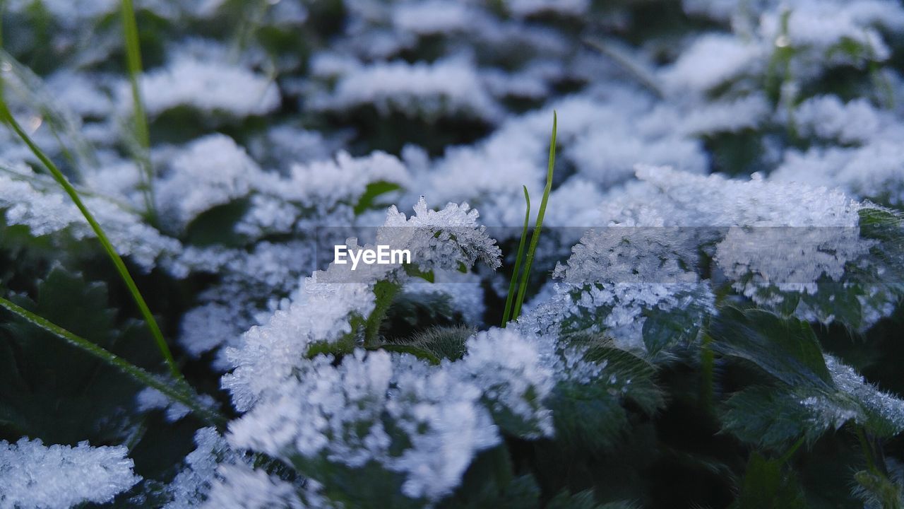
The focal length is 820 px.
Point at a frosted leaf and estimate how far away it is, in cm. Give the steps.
Location: (775, 222)
Edges: (629, 186), (895, 298)
Size in the image = sqrt((895 - 629)**2 + (298 - 186)**2) = 289 px
Physical size ~ 4.4 cm
Distance = focal length * physical size / size in the image = 820 * 4.4 / 289 = 12.5 cm
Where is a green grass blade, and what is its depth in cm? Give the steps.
Location: (539, 221)
Edges: (515, 319), (555, 112)
Size in the image = sqrt((555 - 515)**2 + (319 - 112)**2) = 211 px
Physical size ~ 3.3 cm
Distance = focal length * physical size / size in the image = 820 * 3.3 / 211 = 12.8 cm
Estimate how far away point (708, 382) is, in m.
0.130
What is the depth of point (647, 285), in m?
0.125
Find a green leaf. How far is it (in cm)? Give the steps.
Location: (771, 345)
Edges: (713, 319), (830, 376)
Size in the image = sqrt((830 - 713)**2 + (376 - 319)**2) = 130 px
Physical size ~ 2.0 cm
Distance = focal length * physical size / size in the image = 820 * 2.0 / 130 = 12.6 cm
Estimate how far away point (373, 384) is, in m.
0.106
